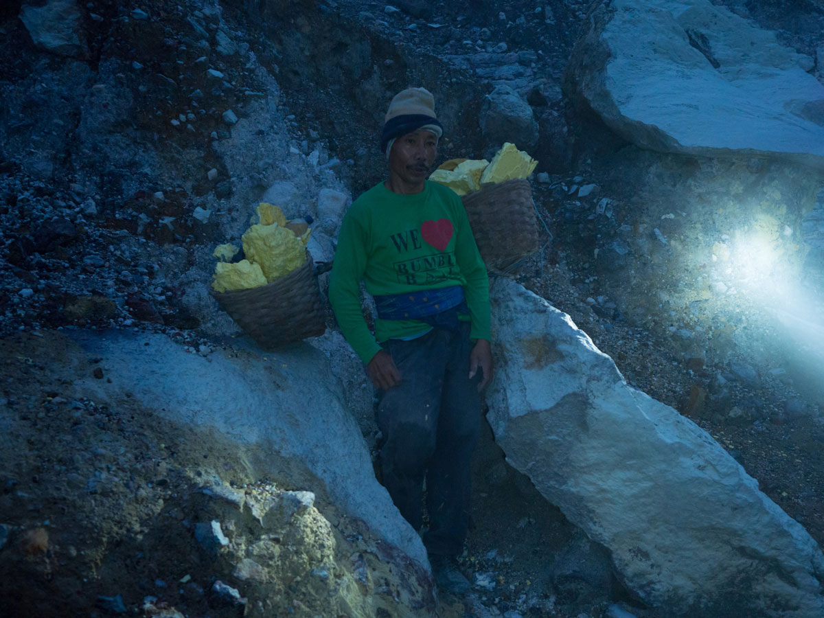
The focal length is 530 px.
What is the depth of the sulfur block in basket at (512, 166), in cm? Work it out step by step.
Opposite edges: (511, 143), (481, 184)
Actual size ~ 27.0 cm
Size in pixels = sqrt((511 - 481)**2 + (184 - 143)**2) = 51 px
Depth = focal length * actual size / size in pixels = 530 * 27.0 / 51 = 280.6 cm
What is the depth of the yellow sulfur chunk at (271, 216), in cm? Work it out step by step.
Opposite edges: (258, 215), (285, 215)
Actual size ~ 12.6 cm
Size in pixels = 285 - 258 = 27 px
Depth = focal length * actual size / size in pixels = 530 * 12.6 / 27 = 247.3 cm
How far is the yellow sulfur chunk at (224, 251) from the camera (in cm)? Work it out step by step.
Opposite edges: (213, 252), (238, 252)
Actual size ~ 11.2 cm
Size in pixels = 238 - 213 = 25 px
Depth = focal length * actual size / size in pixels = 530 * 11.2 / 25 = 237.4 cm
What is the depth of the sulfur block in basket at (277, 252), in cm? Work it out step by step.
Opposite edges: (252, 225), (293, 270)
Actual size ~ 27.1 cm
Size in pixels = sqrt((293 - 252)**2 + (270 - 225)**2) = 61 px
Depth = focal length * actual size / size in pixels = 530 * 27.1 / 61 = 235.5 cm
